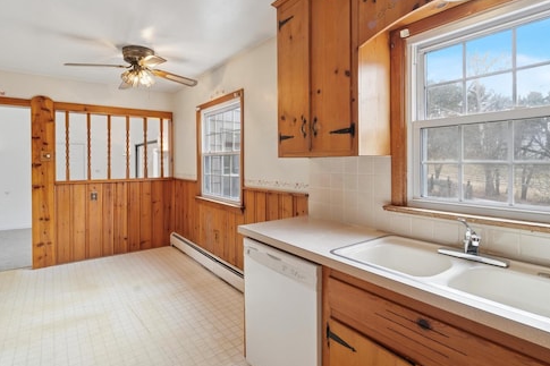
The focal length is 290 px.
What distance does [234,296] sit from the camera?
298 cm

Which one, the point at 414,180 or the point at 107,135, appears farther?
the point at 107,135

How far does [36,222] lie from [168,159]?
6.33ft

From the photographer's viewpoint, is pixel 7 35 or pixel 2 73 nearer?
pixel 7 35

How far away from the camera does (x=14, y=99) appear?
10.6 ft

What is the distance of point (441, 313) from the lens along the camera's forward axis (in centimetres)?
108

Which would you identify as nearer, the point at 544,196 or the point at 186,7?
the point at 544,196

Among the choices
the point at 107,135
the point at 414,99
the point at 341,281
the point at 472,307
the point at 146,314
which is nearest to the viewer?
the point at 472,307

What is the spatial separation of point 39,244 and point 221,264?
2374 millimetres

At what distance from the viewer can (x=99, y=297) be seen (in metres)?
2.86

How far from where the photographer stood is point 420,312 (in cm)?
113

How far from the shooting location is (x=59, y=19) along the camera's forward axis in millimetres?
2051

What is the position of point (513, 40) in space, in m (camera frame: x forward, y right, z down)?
(1.42, 1.11, -0.68)

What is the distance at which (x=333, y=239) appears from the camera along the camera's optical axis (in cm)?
170

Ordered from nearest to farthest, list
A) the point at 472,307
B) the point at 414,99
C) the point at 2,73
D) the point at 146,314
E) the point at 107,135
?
the point at 472,307 → the point at 414,99 → the point at 146,314 → the point at 2,73 → the point at 107,135

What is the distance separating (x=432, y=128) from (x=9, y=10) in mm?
3022

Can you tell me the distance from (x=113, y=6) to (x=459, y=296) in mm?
2566

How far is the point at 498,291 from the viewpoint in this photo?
4.40ft

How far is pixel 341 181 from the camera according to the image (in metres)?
2.10

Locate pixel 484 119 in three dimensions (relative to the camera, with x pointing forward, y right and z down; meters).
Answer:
(1.51, 1.02, -0.32)

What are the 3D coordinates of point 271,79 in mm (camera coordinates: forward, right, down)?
(2609, -43, -958)

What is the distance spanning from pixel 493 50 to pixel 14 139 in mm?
7584

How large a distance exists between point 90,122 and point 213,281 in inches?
109
